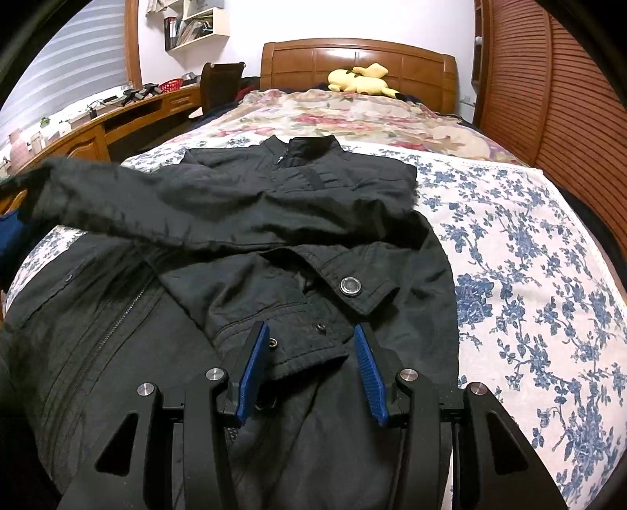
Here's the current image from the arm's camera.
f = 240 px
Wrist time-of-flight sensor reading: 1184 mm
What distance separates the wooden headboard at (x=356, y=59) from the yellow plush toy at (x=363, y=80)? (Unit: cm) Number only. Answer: 24.5
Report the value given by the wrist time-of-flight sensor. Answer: The wrist time-of-flight sensor reads 1184 mm.
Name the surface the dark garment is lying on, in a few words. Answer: a bed with a floral sheet
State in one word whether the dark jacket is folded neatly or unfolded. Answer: unfolded
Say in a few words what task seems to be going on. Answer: folding a jacket
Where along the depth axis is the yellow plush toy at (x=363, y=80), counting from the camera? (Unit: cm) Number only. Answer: 117.0
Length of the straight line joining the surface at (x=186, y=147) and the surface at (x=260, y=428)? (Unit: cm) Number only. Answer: 79.4
